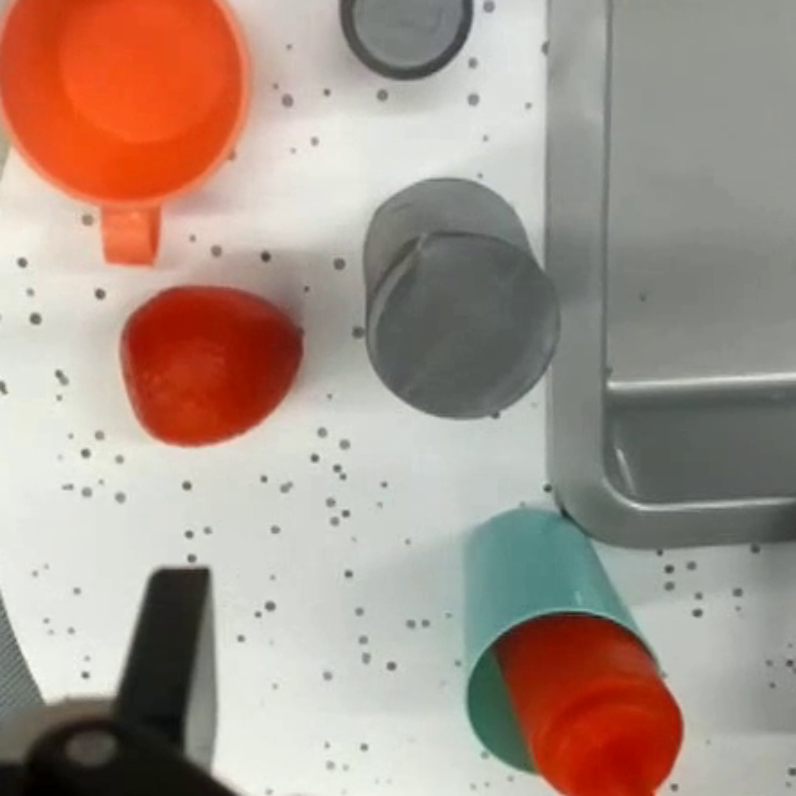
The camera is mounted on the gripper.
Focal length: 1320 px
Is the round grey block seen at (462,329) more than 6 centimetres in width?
No
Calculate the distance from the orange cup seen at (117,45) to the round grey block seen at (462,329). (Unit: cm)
About 11.3 centimetres.
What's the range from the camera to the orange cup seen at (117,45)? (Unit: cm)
It's roughly 31.5 centimetres from the lens.
